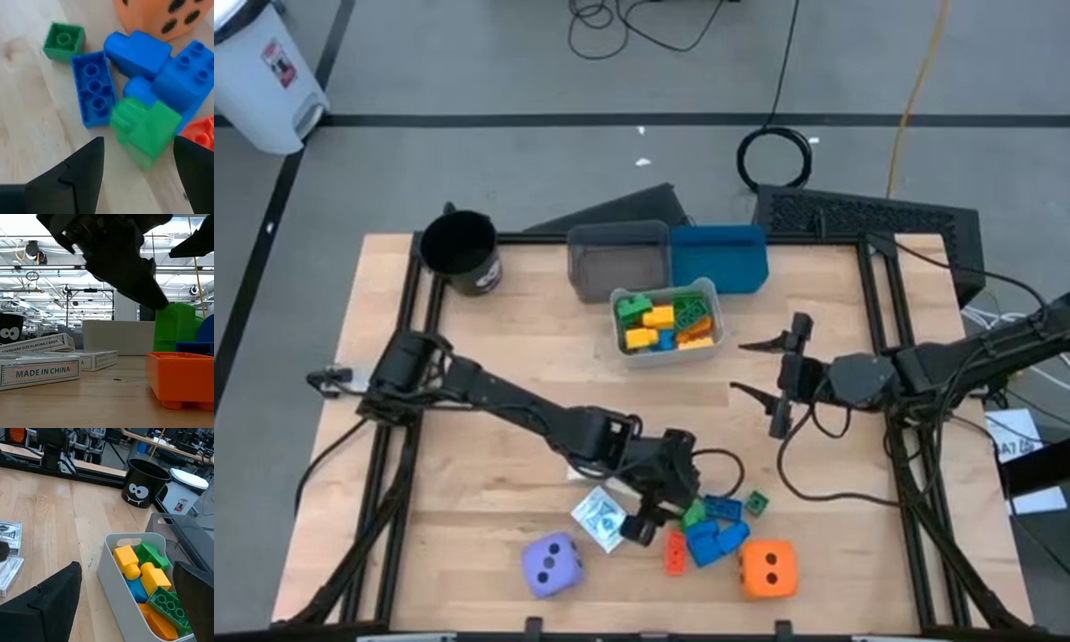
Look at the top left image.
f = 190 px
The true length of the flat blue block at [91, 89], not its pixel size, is 6.7 cm.
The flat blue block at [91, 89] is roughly 3.2 cm across.
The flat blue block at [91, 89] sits 17.0 cm from the camera.
